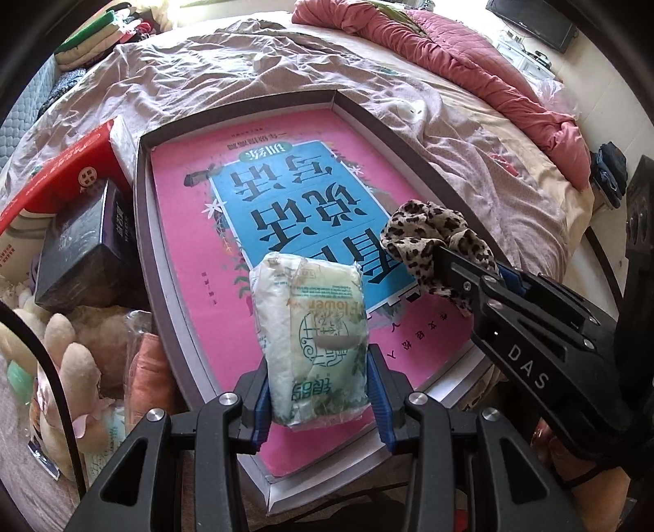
Looking through the camera, the spot at (308,111) is about 9.4 inches away.
As far as I can tell, the spot at (473,198) is 8.5 inches from the camera.
Weighing the spot at (472,274) against the spot at (409,350) for camera distance, the nearer is the spot at (472,274).
